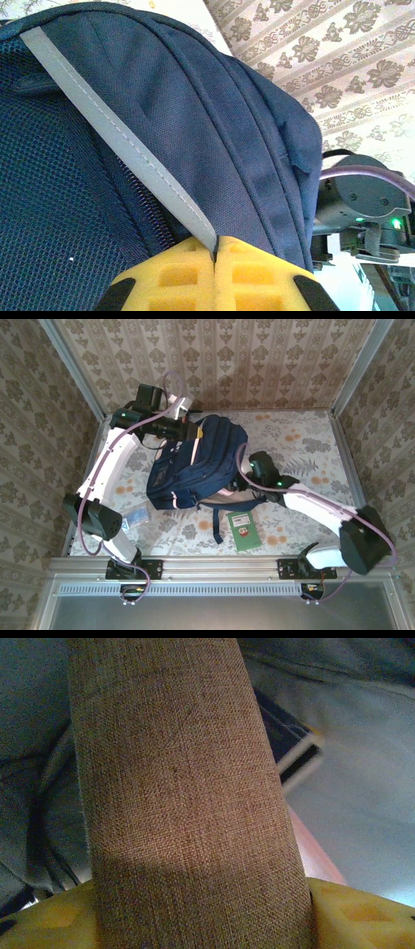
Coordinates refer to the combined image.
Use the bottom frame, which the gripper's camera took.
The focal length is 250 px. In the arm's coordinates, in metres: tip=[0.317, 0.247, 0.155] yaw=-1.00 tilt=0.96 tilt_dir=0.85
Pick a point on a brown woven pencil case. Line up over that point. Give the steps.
Brown woven pencil case: at (189, 801)
Going straight down, the gripper lands at: (212, 889)
Offset right in the picture ≈ 0.007 m, ignoring height (the point only appears left of the landing spot because of the viewpoint)
Offset up in the picture ≈ 0.019 m
Picture right, in the arm's axes = (cos(yaw), sin(yaw)) = (cos(-1.00), sin(-1.00)) = (0.540, -0.841)
Picture up, in the arm's axes = (-sin(yaw), cos(yaw)) = (0.841, 0.540)
Move = offset right · picture right + offset up · picture up = 0.007 · (0.540, -0.841) + 0.019 · (0.841, 0.540) = (0.020, 0.004) m
Target = tip + move = (0.317, 0.247) + (0.020, 0.004) = (0.337, 0.251) m
Distance to move = √(0.020² + 0.004²) = 0.02040 m
Already lined up (within 0.02 m)? 0.02040 ≥ 0.02, so no
